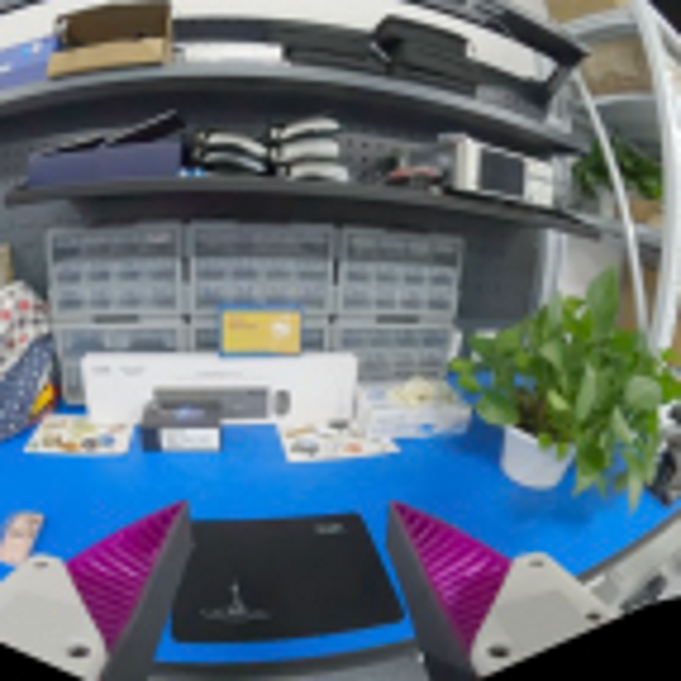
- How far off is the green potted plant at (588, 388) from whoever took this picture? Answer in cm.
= 49.0
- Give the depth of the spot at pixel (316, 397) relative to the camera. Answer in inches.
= 32.5
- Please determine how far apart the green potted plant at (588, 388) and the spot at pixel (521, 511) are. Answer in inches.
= 9.2
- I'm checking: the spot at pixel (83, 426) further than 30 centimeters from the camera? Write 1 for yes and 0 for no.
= 1
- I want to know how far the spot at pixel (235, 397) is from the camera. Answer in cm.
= 78.0
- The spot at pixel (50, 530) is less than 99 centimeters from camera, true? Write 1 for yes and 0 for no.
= 1
